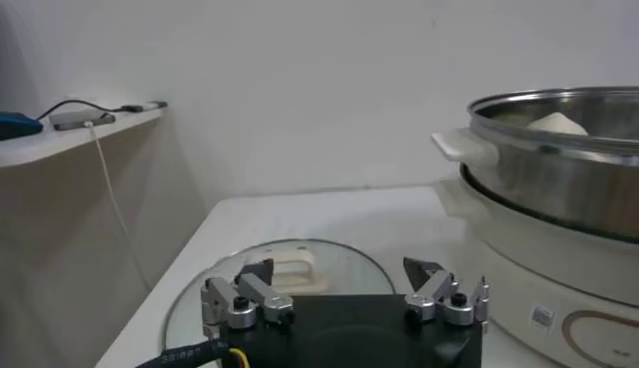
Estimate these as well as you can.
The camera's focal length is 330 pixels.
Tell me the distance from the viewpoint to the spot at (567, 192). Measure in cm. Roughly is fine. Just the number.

25

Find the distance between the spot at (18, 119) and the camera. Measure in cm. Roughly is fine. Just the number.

47

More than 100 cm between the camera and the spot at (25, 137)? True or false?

false

